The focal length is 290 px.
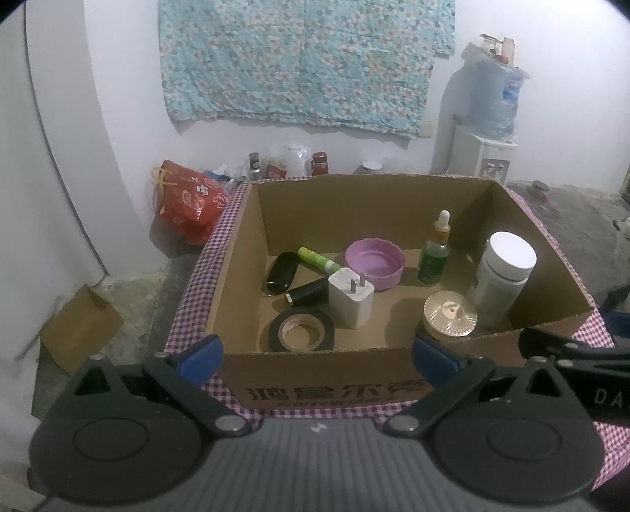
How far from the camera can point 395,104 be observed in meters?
1.242

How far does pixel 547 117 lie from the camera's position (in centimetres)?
120.4

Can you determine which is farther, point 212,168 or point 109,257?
point 212,168

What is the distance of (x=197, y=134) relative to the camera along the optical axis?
128.9 centimetres

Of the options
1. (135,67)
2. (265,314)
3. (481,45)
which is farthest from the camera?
(481,45)

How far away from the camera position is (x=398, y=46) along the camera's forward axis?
3.415 ft

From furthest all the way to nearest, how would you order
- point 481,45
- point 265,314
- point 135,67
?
point 481,45
point 135,67
point 265,314

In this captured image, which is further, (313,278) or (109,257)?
(109,257)

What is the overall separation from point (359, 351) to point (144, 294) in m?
1.082

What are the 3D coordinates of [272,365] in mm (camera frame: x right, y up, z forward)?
(-30, -62, 188)

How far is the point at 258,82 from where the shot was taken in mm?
1146

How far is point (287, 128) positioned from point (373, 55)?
547mm

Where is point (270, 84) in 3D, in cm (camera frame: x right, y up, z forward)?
(-22.0, 85.6, 115.6)

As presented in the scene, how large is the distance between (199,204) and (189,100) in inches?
25.75

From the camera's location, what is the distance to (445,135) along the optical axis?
135.6cm

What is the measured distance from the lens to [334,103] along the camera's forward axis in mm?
1241

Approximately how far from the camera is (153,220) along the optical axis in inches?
39.48

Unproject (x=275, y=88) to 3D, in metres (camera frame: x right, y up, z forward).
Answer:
(-0.199, 0.840, 1.171)

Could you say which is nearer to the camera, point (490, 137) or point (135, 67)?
point (135, 67)

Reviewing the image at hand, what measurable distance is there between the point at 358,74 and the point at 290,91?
12.65 inches

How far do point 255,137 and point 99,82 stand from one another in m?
0.832

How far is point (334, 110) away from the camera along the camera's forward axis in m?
1.262

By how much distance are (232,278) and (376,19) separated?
1.373m
